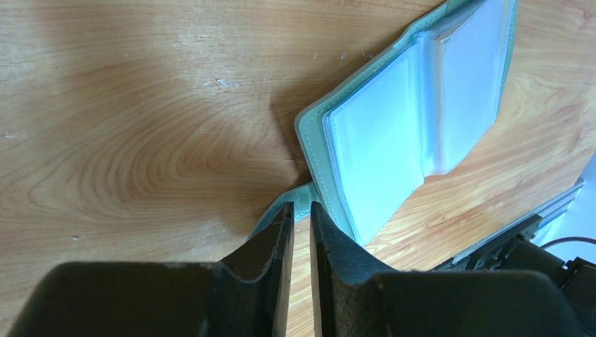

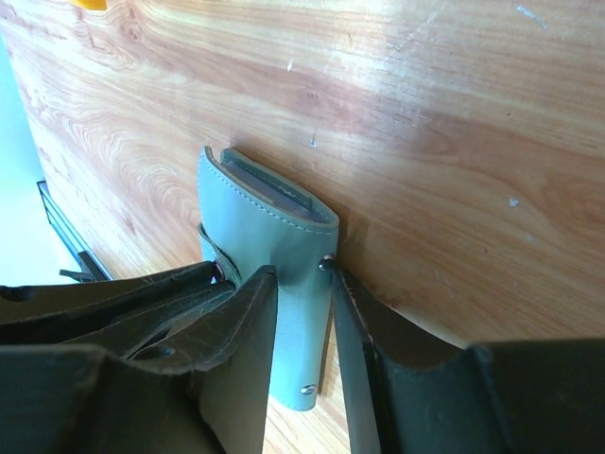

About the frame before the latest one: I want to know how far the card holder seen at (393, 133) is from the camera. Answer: About 0.15 m from the camera.
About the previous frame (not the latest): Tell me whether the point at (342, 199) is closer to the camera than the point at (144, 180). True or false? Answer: false
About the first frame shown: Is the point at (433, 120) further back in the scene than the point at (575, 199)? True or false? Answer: false
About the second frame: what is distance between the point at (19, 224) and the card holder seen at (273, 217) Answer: 0.69 m or so.
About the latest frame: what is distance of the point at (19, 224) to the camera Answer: Close to 0.66 m.
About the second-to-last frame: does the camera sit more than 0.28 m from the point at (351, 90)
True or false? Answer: false
